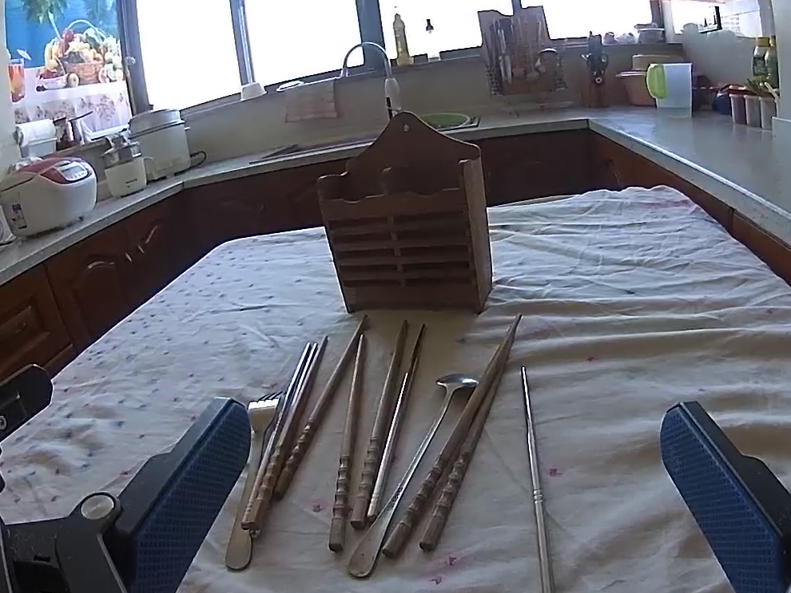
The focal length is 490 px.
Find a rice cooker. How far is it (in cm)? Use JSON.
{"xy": [49, 192], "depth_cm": 104.2}
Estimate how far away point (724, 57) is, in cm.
142.4
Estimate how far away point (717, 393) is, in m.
0.28
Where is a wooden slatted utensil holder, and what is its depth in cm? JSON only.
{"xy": [404, 214], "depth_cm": 43.6}
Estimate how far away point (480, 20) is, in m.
1.75
